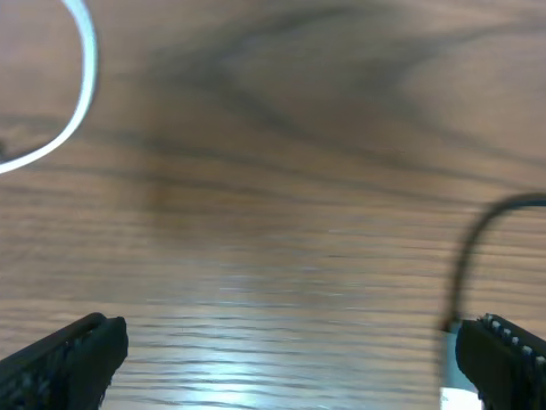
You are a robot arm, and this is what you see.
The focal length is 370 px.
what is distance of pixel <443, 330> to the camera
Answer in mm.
174 mm
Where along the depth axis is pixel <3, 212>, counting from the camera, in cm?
17.4 cm
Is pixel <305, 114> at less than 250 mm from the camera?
Yes
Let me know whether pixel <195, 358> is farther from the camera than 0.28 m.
No
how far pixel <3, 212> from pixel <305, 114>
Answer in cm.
14.5 cm
